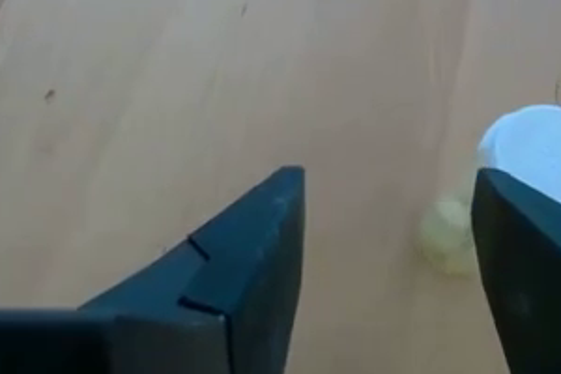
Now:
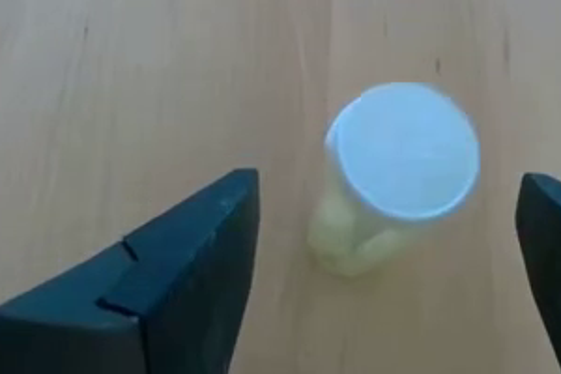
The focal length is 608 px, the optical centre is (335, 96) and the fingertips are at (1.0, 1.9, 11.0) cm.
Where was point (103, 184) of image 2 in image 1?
[241, 153]
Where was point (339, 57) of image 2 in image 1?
[466, 74]
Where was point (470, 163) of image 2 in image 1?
out of view
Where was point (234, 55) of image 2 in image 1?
[370, 56]
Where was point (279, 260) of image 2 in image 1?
[390, 255]
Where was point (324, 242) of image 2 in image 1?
[435, 240]
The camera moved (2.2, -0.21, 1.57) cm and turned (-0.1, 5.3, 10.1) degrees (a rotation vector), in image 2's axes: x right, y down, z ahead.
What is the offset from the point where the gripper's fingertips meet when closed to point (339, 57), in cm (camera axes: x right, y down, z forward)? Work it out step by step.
In image 1: (466, 74)
Lens distortion: small
With the camera's turn undone = (466, 74) rotated by (0.1, -5.3, -10.1) degrees = (403, 56)
Parallax in x = 403 - 339 = 64 px
Pixels from centre = 403 - 335 = 68 px
Depth = (focal length * move right - pixels from centre * move ahead) / parallax = (608 * 2.2 - 68 * 1.57) / 64 = (1337.6 - 106.76) / 64 = 1230.84 / 64 = 19.2 cm
Right of the camera = (x - centre x) * depth / focal length = (339 - 335) * 19.2 / 608 = 0.1 cm
Down from the camera = (y - centre y) * depth / focal length = (57 - 96) * 19.2 / 608 = -1.2 cm
Offset = (right, down, depth) - fingertips = (0.1, -1.2, 19.2) - (1.0, 1.9, 11.0) = (-0.9, -3.1, 8.2) cm
Between the fingers? no
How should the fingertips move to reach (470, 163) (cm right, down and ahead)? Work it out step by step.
In image 1: out of view, so can't triangulate
Depth by eye ≈ 11.2 cm
Right of the camera = (x - centre x) * depth / focal length = (470 - 335) * 11.2 / 608 = 2.5 cm
Down from the camera = (y - centre y) * depth / focal length = (163 - 96) * 11.2 / 608 = 1.2 cm
Offset = (right, down, depth) - fingertips = (2.5, 1.2, 11.2) - (1.0, 1.9, 11.0) = (1.5, -0.7, 0.2) cm
Between the fingers? yes
